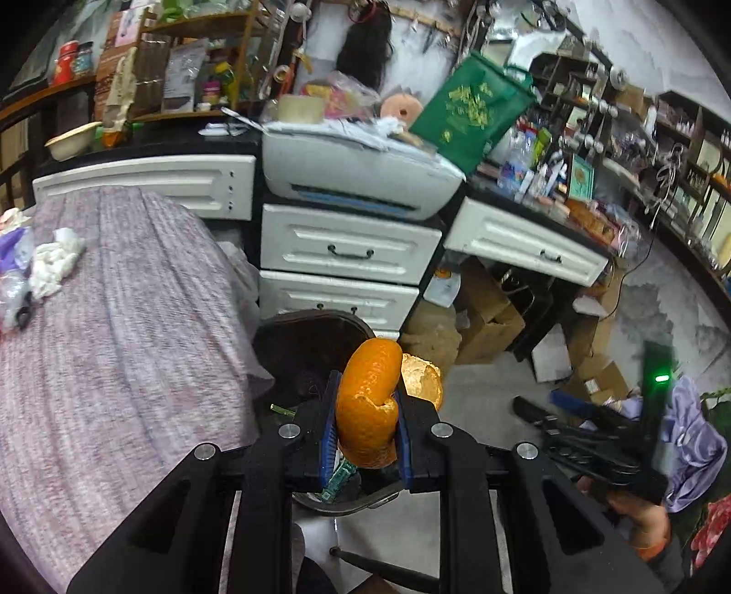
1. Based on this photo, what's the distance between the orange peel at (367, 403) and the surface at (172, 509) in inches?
About 3 in apart.
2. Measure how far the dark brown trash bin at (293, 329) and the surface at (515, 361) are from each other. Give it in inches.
My estimate is 50 in.
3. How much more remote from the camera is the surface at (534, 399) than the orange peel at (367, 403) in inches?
Estimated 42 in.
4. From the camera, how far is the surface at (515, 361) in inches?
51 in, roughly.
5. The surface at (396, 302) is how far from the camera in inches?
Somewhere near 31 in.
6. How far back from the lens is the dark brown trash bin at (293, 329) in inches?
Maybe 18 in.
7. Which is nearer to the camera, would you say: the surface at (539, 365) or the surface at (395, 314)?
Going with the surface at (395, 314).
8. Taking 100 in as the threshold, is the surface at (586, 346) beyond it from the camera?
no
